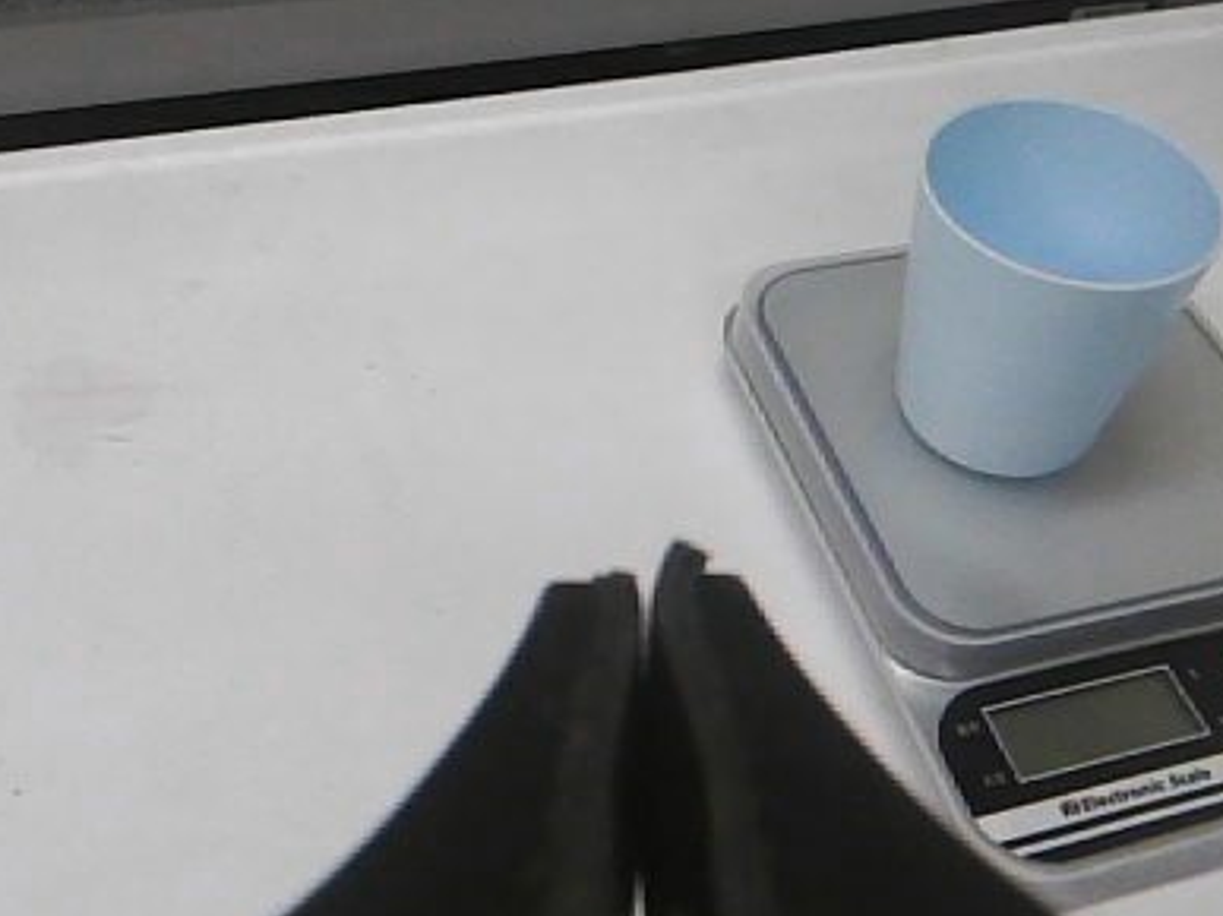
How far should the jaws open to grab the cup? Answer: 6.5 cm
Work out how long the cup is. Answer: 10.0 cm
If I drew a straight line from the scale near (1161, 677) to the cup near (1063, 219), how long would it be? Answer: 12.2 cm
